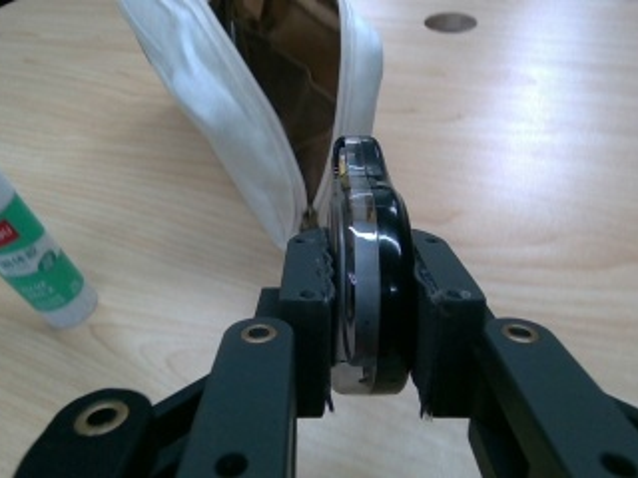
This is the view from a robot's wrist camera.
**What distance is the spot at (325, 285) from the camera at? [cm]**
Its depth is about 8.2 cm.

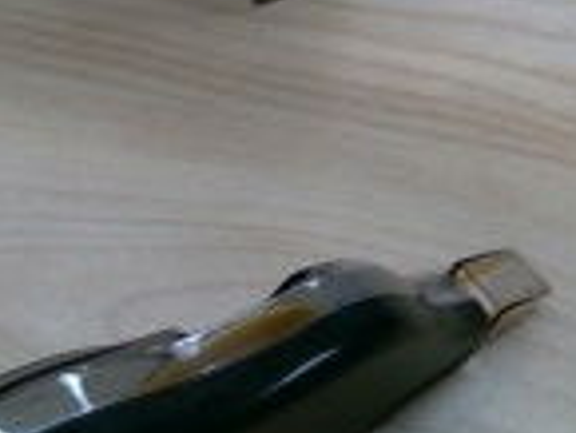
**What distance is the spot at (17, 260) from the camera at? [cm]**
Its depth is about 14.0 cm.

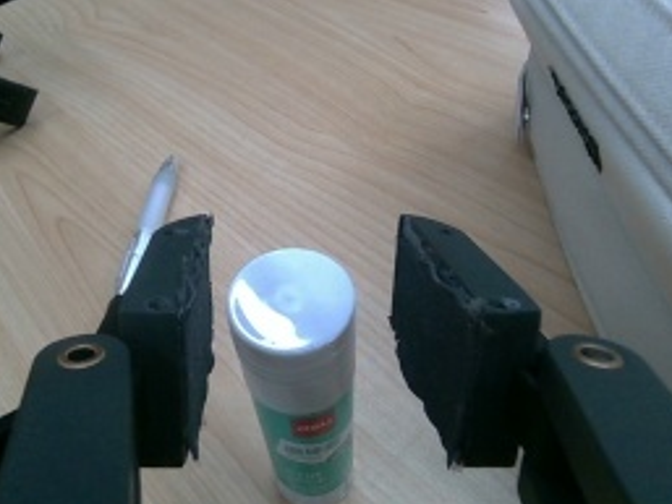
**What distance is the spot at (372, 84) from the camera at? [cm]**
Its depth is about 31.8 cm.

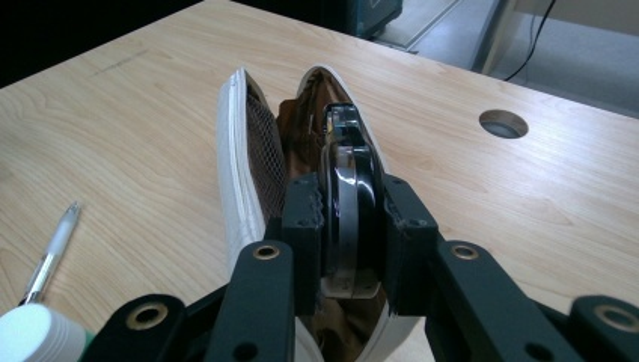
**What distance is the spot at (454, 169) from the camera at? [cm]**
Its depth is about 30.8 cm.

